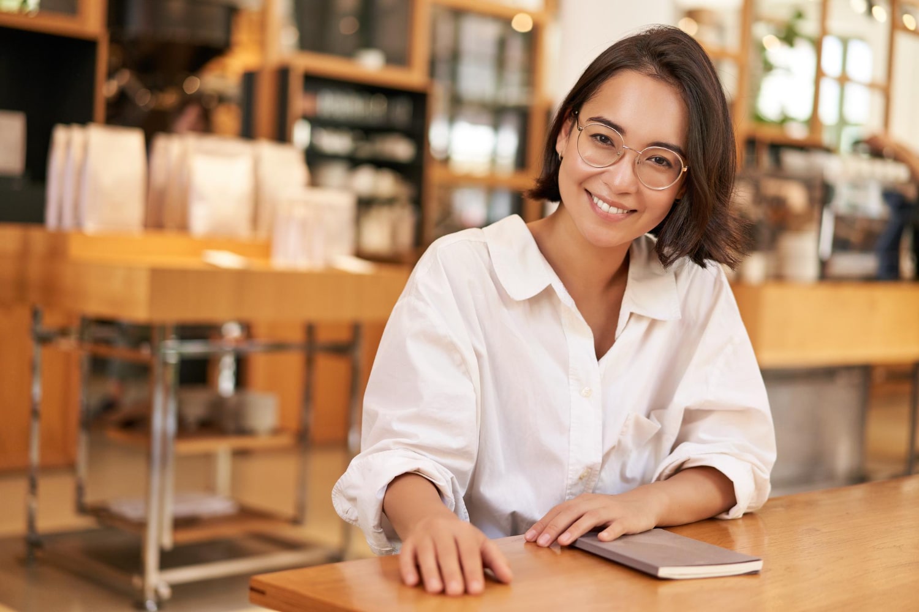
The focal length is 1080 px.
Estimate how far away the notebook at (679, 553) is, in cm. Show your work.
Edge pixels: (574, 542), (761, 567)
Real size ≈ 19.4 cm
Size in pixels = √((761 - 574)² + (567 - 542)²) = 189 px
Depth = focal length · real size / size in pixels = 1080 · 19.4 / 189 = 110.9 cm
